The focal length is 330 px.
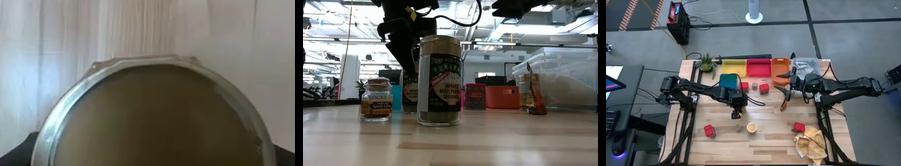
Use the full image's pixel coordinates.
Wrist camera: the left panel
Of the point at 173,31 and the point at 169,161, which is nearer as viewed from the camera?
the point at 169,161

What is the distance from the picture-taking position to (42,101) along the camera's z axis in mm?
188

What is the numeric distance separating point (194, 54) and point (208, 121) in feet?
0.38

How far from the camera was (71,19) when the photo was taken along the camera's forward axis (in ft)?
0.62

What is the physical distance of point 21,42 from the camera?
18.7 cm

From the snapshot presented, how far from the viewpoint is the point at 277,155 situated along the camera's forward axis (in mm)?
88

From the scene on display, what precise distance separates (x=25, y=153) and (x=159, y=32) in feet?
0.41

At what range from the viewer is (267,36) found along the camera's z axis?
19.9 centimetres

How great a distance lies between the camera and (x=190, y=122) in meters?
0.08

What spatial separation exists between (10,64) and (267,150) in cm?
15.3

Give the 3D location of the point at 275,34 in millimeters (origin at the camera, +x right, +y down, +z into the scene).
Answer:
(73, -28, 200)

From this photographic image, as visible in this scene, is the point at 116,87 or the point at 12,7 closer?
the point at 116,87

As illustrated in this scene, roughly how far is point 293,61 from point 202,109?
0.456 ft

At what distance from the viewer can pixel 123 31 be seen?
0.19m

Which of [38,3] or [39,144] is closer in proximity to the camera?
[39,144]

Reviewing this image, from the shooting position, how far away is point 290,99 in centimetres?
20.1

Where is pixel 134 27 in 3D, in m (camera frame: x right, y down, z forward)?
(-0.008, -0.032, 0.193)
